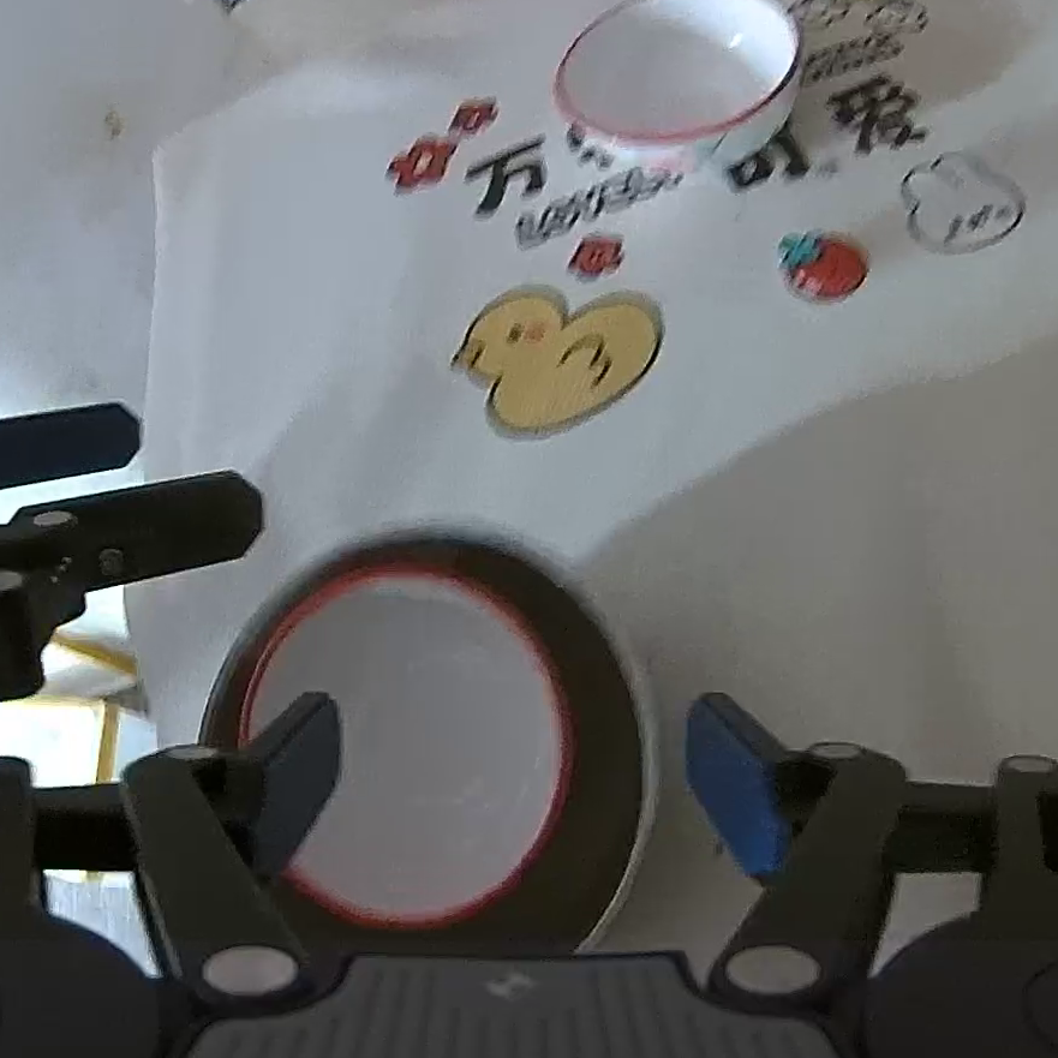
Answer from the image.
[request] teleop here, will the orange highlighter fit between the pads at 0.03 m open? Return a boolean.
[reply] I don't see any orange highlighter in this image.
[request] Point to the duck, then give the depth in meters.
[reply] (563, 360), 0.297 m
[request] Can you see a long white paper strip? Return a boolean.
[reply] False
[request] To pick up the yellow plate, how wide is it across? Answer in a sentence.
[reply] This image doesn't seem to have a yellow plate in it.
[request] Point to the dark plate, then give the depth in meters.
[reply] (611, 697), 0.189 m
